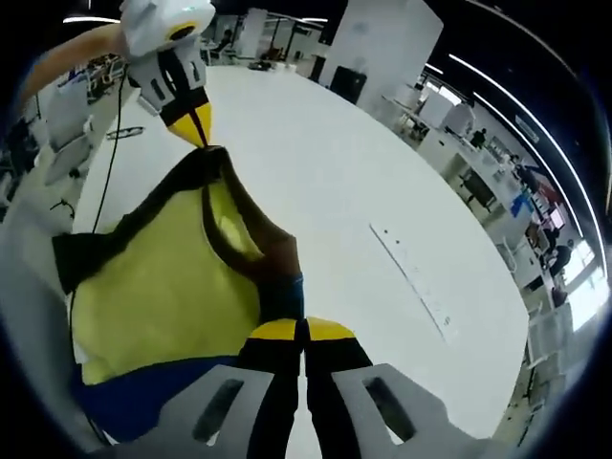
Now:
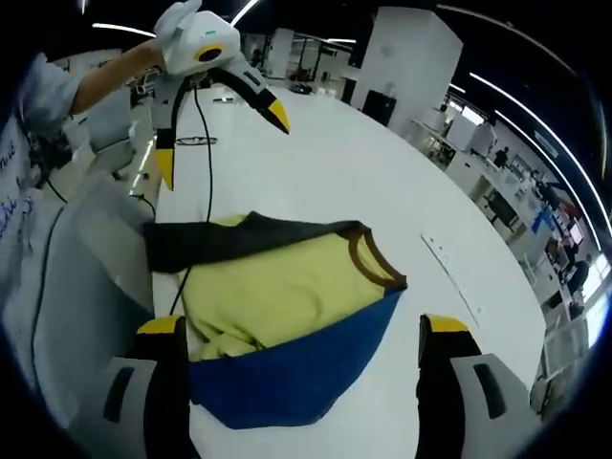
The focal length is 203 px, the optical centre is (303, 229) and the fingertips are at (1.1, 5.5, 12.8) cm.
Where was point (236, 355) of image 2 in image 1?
[91, 383]
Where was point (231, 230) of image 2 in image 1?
[114, 239]
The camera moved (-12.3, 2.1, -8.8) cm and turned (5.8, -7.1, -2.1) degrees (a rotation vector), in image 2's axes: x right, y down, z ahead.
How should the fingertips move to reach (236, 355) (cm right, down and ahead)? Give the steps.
Same point in image 1: (91, 383)
Lens distortion: too large to triangulate
Depth ≈ 17.6 cm
Right of the camera ≈ -7.0 cm
Down from the camera ≈ 13.3 cm
From the fingertips = (right, down, depth) - fingertips = (-7.0, 13.3, 17.6) - (1.1, 5.5, 12.8) = (-8.1, 7.8, 4.8) cm
Between the fingers? no
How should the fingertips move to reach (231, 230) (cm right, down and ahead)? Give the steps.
Same point in image 1: (114, 239)
Lens distortion: too large to triangulate
Depth ≈ 32.9 cm
Right of the camera ≈ -12.1 cm
Down from the camera ≈ 0.2 cm
From the fingertips = (right, down, depth) - fingertips = (-12.1, 0.2, 32.9) - (1.1, 5.5, 12.8) = (-13.2, -5.3, 20.1) cm
Between the fingers? no
